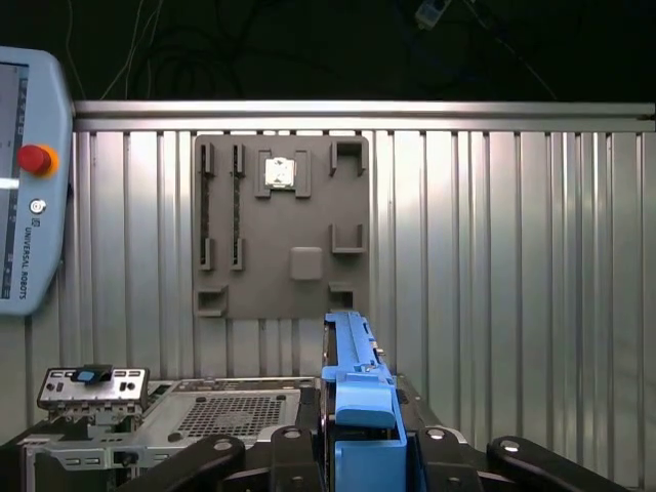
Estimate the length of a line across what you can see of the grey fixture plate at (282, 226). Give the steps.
Actual size ≈ 21.6 cm
Opposite edges: (281, 136), (281, 319)
Size in pixels = 319 - 136 = 183 px
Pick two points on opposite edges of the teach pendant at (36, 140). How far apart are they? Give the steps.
Actual size ≈ 28.5 cm
Opposite edges: (36, 50), (36, 309)
Size in pixels = 309 - 50 = 259 px
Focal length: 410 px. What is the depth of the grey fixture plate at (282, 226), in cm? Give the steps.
Depth = focal length · actual size / size in pixels = 410 · 21.6 / 183 = 48.4 cm
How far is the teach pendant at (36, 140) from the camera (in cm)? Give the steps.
Depth = focal length · actual size / size in pixels = 410 · 28.5 / 259 = 45.1 cm
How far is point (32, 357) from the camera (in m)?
0.475
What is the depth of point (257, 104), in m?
0.486
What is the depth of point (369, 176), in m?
0.488
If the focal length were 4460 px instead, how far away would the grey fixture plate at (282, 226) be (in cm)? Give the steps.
Depth = focal length · actual size / size in pixels = 4460 · 21.6 / 183 = 526.4 cm
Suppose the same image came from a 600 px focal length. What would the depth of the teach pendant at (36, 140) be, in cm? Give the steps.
Depth = focal length · actual size / size in pixels = 600 · 28.5 / 259 = 66.0 cm
